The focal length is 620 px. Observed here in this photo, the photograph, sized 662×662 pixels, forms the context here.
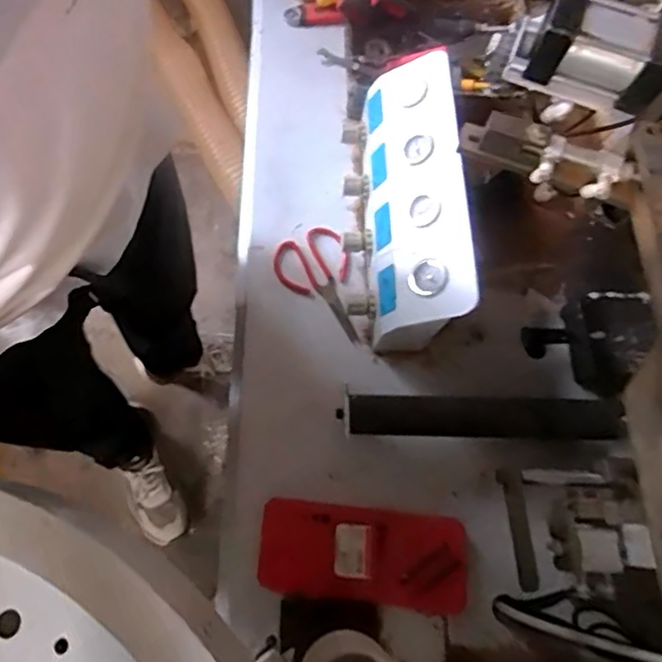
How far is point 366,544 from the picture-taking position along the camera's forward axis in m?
0.764

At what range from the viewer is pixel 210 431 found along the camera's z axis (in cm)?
136.9

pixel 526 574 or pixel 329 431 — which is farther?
pixel 329 431

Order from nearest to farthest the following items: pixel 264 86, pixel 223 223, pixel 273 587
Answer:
pixel 273 587
pixel 264 86
pixel 223 223

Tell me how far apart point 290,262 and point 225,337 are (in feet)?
1.630

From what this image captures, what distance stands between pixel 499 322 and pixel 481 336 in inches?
1.20

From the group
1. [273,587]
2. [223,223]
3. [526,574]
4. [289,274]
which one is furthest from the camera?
[223,223]

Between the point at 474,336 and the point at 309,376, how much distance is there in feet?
0.749

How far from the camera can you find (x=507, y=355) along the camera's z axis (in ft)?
2.817

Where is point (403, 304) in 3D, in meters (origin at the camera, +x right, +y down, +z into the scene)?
(0.083, -0.036, 0.749)

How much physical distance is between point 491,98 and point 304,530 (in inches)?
26.58

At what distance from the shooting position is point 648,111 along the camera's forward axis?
615 millimetres

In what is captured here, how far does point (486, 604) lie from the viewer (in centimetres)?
78.4

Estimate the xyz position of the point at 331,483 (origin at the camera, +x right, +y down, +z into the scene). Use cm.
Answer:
(-0.4, 18.1, 80.6)

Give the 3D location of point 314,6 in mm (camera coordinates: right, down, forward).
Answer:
(-27, -554, 984)

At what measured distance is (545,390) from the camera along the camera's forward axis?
2.804 feet

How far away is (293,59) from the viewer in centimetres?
100.7

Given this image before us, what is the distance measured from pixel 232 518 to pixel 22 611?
0.366m

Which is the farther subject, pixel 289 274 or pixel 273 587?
pixel 289 274

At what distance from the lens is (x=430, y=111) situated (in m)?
0.787

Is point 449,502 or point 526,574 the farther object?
point 449,502

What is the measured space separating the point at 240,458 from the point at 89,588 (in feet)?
1.330

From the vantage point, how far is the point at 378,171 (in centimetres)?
82.5
